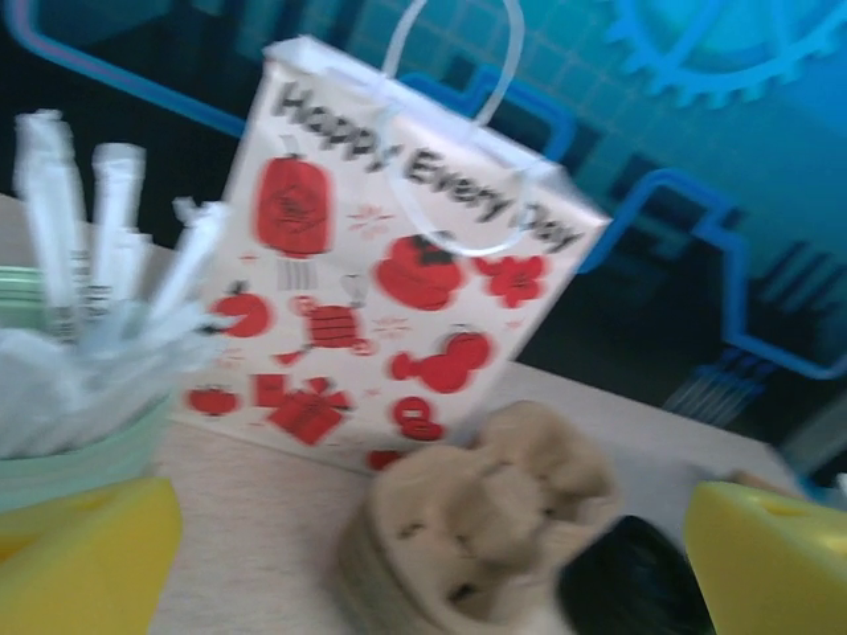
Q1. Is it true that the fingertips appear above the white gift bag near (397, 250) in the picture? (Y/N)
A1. N.

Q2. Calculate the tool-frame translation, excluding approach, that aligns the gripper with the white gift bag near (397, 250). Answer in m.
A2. Move 0.021 meters left and 0.034 meters down.

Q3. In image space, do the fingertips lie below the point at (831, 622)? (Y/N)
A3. N.

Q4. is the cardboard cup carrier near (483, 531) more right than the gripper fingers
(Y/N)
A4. Y

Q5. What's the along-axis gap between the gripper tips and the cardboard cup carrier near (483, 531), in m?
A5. Estimated 0.161 meters.

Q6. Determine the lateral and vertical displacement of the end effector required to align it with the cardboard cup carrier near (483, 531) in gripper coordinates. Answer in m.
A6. You'd move 0.034 meters right and 0.195 meters down.

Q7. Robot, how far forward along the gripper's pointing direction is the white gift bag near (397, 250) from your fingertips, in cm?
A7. 23.0 centimeters more.

